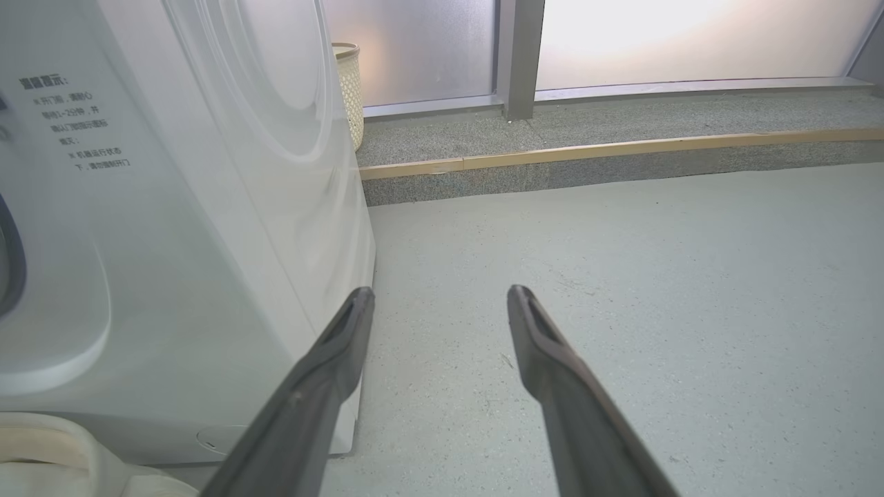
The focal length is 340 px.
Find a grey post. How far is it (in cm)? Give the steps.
Pixel: (523, 56)
Opposite edges: (497, 57), (538, 60)
Size in pixels = sqrt((538 - 497)^2 + (60 - 57)^2) = 41 px
Real size: about 12.3 cm
Distance from the camera = focal length * real size / size in pixels = 340 * 12.3 / 41 = 102.0 cm
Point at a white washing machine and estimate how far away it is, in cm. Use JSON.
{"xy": [188, 244], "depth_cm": 21.0}
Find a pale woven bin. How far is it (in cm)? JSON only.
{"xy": [345, 49], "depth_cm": 78.8}
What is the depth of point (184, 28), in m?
0.188
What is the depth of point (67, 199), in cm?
18.4
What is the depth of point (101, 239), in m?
0.202
